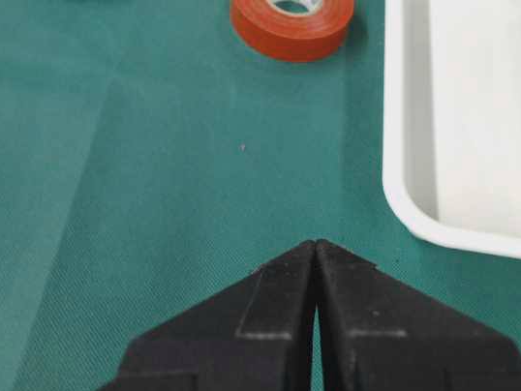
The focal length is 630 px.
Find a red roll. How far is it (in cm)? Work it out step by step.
Pixel: (288, 30)
Opposite edges: (235, 30), (346, 30)
Size in the image = 346 - 235 = 111 px
True size ≈ 6.3 cm
Distance from the camera = focal length * true size / size in the image = 630 * 6.3 / 111 = 35.8 cm
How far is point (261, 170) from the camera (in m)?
0.323
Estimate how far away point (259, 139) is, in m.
0.333
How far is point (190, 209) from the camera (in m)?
0.306
